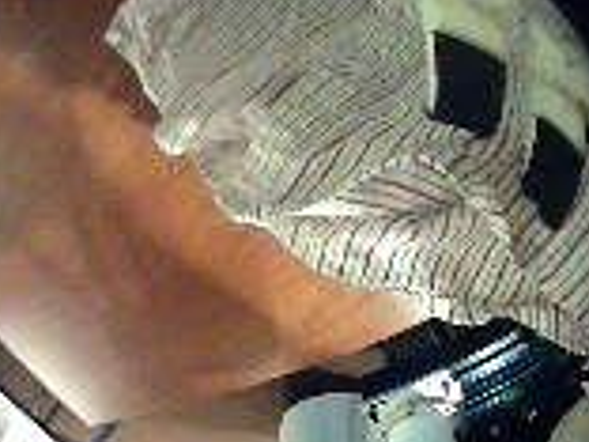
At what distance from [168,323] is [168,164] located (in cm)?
16.2

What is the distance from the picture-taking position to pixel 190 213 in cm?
22.9

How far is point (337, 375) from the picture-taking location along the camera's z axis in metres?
1.179

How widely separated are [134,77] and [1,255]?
0.288 m

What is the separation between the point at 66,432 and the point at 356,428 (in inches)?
109.85

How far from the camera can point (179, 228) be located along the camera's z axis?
0.232 m

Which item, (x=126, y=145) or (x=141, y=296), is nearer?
(x=126, y=145)

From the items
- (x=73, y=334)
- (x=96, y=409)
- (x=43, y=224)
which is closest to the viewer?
(x=43, y=224)

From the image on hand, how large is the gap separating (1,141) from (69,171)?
3.95 inches

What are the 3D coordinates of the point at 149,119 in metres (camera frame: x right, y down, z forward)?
(-0.104, -0.087, 0.206)

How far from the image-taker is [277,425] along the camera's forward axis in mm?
1327

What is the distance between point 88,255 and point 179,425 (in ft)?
5.721

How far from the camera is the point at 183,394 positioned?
0.293m

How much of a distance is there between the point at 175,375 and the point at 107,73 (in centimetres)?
32.7

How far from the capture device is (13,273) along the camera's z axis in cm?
23.9

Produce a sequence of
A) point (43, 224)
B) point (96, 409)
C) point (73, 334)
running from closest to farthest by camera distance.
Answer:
point (43, 224) → point (73, 334) → point (96, 409)

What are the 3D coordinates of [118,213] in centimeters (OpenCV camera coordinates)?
(-15.3, -1.5, 22.6)

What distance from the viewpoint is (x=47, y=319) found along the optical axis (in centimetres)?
25.9

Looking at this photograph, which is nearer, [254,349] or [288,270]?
[288,270]

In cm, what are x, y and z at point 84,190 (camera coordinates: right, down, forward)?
(-18.4, -4.1, 21.8)

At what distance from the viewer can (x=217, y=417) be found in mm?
1328

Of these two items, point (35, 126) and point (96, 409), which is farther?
point (96, 409)

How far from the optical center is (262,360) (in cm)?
27.3
